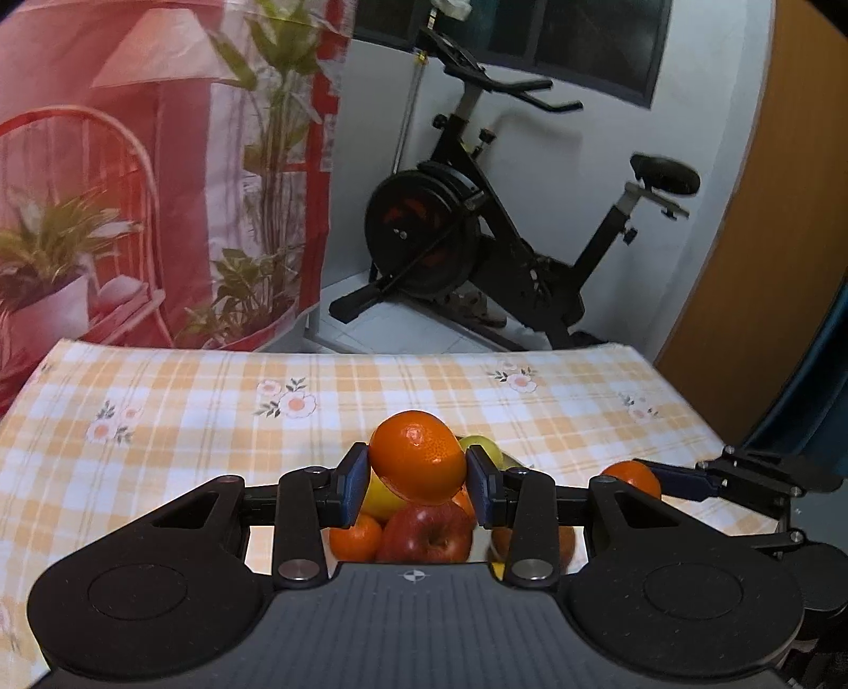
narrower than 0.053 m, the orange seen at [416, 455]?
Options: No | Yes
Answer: Yes
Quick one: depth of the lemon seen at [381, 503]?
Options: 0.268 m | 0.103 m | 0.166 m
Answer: 0.268 m
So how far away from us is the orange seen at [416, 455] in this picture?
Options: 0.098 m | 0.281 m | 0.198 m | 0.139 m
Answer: 0.139 m
